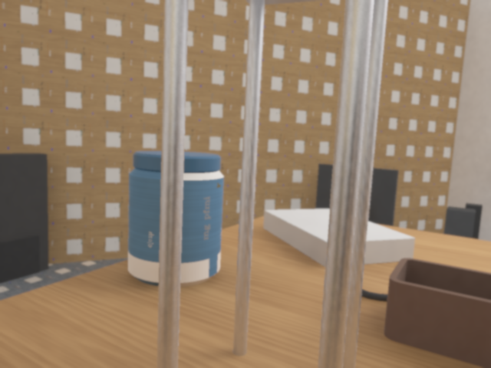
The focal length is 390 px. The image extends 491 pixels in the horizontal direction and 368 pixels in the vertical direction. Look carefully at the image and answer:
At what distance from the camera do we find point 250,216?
0.764 feet

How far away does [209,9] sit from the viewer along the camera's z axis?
2.957m

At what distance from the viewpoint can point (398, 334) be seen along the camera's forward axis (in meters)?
0.268

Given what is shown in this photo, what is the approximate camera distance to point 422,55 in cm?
382.9

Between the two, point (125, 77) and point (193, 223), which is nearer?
point (193, 223)

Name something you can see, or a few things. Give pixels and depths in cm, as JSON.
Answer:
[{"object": "box", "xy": [314, 235], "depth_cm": 44.1}]

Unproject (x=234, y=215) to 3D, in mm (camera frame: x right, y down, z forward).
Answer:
(-93, 259, 3264)

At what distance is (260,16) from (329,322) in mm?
166

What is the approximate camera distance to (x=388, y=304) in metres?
0.274

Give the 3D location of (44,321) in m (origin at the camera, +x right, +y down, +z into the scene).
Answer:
(-0.141, 0.097, 0.274)

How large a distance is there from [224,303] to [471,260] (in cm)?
32.8

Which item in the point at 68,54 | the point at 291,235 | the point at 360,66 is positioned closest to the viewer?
the point at 360,66

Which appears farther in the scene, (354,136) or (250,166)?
(250,166)

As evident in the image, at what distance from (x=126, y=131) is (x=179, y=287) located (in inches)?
111.83

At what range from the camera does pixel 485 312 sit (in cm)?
24.1

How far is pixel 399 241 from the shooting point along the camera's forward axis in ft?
1.464

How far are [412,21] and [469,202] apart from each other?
1887 mm

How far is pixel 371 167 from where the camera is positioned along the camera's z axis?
0.676 ft
